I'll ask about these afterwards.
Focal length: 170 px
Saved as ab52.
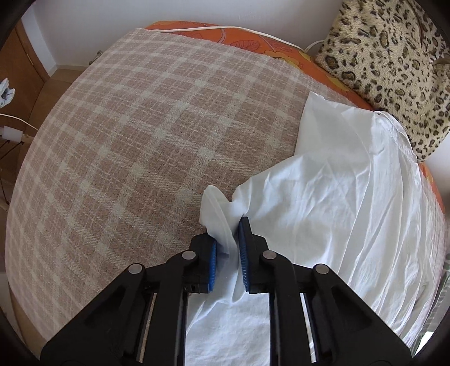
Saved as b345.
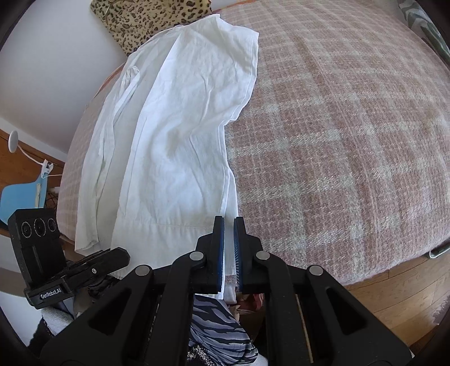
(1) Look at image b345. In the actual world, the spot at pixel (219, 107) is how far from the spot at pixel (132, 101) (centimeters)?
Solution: about 19.1 centimetres
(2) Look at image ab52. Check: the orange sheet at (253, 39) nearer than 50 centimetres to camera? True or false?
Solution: true
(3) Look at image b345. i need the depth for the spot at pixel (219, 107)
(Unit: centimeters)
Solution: about 17.9 centimetres
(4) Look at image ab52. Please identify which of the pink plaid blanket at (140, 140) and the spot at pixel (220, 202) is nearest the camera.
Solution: the spot at pixel (220, 202)
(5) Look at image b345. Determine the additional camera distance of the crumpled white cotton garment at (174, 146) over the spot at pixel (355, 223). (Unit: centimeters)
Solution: about 7.3 centimetres
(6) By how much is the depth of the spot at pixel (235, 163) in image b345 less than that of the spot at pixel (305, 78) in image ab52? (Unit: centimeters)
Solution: 3.8 centimetres
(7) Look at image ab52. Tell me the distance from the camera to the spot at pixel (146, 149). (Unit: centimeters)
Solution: about 14.3 centimetres
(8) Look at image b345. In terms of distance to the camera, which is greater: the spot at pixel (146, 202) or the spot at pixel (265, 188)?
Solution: the spot at pixel (146, 202)
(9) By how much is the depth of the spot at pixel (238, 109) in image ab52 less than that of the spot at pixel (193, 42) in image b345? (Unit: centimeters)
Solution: 5.0 centimetres
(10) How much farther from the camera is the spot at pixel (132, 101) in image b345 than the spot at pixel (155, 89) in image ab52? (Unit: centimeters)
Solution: 9.2 centimetres
